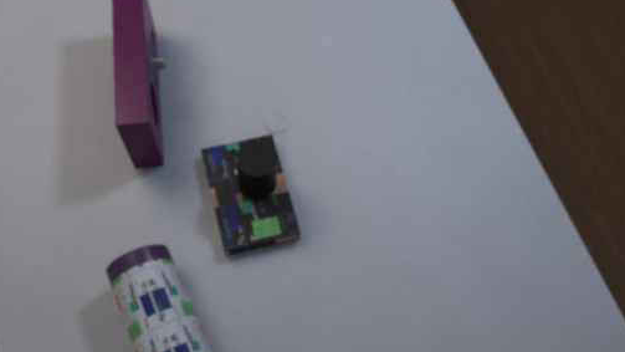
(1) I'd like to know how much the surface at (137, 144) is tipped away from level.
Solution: 90°
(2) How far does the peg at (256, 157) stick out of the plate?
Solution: 0.05 m
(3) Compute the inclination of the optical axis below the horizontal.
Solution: 64°
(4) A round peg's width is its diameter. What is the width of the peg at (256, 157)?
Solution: 0.04 m
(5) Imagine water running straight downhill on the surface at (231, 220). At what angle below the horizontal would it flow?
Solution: 0°
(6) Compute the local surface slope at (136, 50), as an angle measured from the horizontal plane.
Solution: 0°
